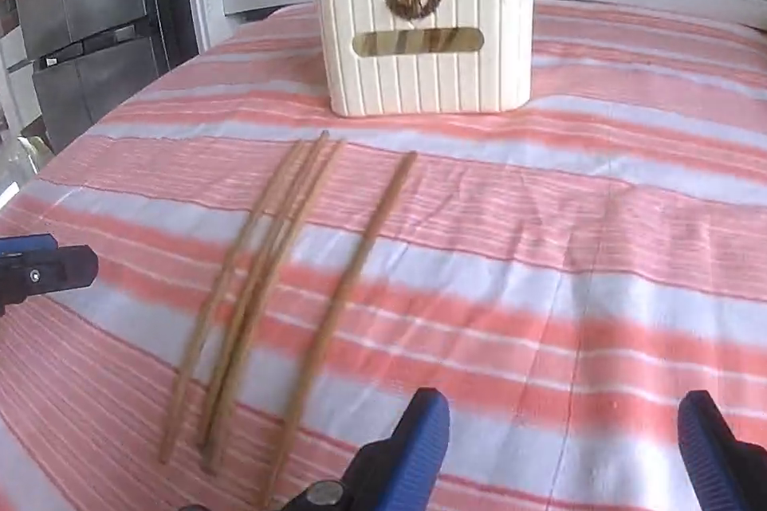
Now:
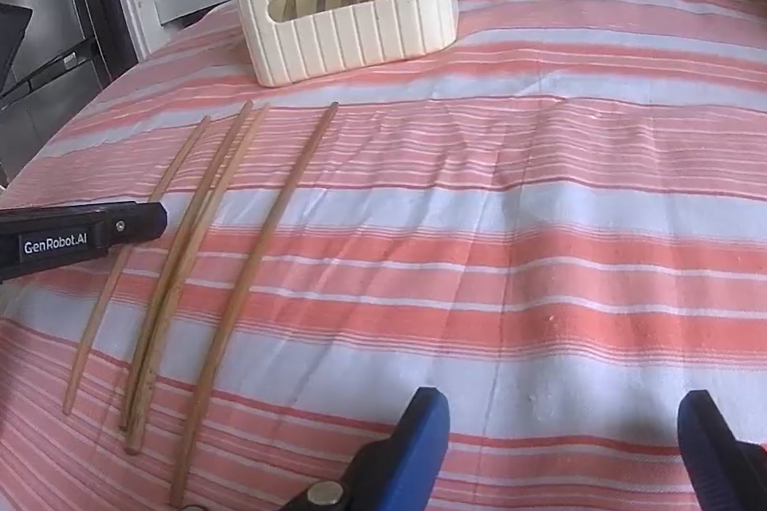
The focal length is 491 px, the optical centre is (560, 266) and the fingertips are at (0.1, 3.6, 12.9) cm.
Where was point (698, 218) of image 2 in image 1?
[741, 322]
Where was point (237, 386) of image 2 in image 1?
[323, 425]
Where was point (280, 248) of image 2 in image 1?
[363, 297]
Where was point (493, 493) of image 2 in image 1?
out of view
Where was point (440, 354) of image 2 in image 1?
[515, 423]
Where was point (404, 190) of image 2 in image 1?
[483, 259]
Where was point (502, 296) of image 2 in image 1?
[571, 377]
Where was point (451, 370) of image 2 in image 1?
[524, 439]
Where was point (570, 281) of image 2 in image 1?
[631, 371]
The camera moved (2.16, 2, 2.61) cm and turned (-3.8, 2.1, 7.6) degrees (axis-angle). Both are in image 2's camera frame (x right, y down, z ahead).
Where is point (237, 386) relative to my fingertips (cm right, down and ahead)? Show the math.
Match in image 1: (323, 425)
Lens distortion: too large to triangulate
Depth: about 13.3 cm
Right of the camera: about -10.7 cm
Down from the camera: about 4.0 cm
Offset = (right, down, depth) - fingertips = (-10.7, 4.0, 13.3) - (0.1, 3.6, 12.9) = (-10.8, 0.4, 0.4) cm
If I closed now, would that point be between the fingertips? no
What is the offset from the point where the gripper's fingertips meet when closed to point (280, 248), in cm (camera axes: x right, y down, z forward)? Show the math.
Match in image 1: (363, 297)
Lens distortion: too large to triangulate
Depth: about 17.9 cm
Right of the camera: about -11.6 cm
Down from the camera: about -0.8 cm
Offset = (right, down, depth) - fingertips = (-11.6, -0.8, 17.9) - (0.1, 3.6, 12.9) = (-11.7, -4.4, 5.0) cm
If I closed now, would that point be between the fingertips? no
